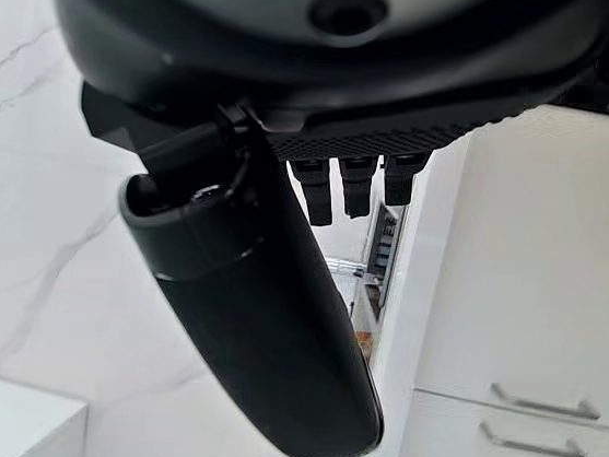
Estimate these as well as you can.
Between the spot at (207, 319) and the spot at (118, 257), the object deeper in the scene is the spot at (118, 257).
Between the spot at (601, 126) and the spot at (94, 436), the object deeper in the scene is the spot at (94, 436).
Between the spot at (43, 273) and the spot at (413, 423), the object deeper in the scene is the spot at (43, 273).
Measured in 3D, the distance from the spot at (118, 257) to the spot at (413, 423) is 87.5 centimetres.
The vector from the spot at (128, 184) to the spot at (43, 273) has a length of 117.3 centimetres.
The camera sees the spot at (128, 184) at a depth of 6.4 centimetres.
Measured point to point, the spot at (94, 436) and the spot at (601, 126) are 140.8 centimetres apart.
